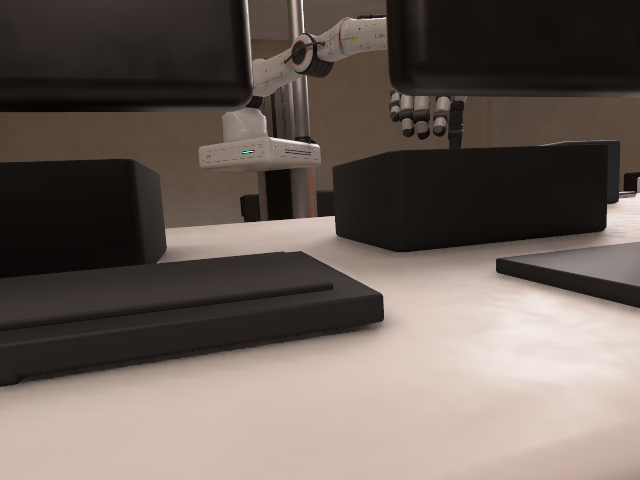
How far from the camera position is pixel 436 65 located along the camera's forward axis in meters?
0.202

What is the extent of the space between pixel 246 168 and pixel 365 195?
3.068ft

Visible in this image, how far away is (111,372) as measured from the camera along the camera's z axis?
17.0 cm

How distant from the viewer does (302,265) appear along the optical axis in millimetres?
273

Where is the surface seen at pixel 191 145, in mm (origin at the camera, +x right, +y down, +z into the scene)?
(-2244, -1650, 7056)

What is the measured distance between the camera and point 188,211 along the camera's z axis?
714.5 cm

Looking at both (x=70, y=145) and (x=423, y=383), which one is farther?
(x=70, y=145)

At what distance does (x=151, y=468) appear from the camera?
0.107 m

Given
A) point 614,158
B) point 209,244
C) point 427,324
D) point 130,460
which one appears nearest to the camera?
point 130,460

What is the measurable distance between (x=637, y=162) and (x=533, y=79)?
7.189 metres

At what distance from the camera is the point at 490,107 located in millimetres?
8591

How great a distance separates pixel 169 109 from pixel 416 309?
0.178 meters

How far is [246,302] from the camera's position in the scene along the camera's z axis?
20.0 centimetres

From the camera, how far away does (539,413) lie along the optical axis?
0.121 meters

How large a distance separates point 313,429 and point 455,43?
19.0cm

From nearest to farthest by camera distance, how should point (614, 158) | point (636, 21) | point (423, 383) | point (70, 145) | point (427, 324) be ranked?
point (423, 383) → point (427, 324) → point (636, 21) → point (614, 158) → point (70, 145)

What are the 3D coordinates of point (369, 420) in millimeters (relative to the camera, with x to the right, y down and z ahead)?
(15, 55, 123)

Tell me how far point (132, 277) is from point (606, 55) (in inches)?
12.43

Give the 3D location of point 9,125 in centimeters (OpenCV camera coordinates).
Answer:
(-484.6, -178.7, 630.5)

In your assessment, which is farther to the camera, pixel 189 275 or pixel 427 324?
pixel 189 275

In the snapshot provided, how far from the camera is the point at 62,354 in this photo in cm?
16.5

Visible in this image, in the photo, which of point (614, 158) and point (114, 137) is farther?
point (114, 137)

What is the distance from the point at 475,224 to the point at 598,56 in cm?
24.6
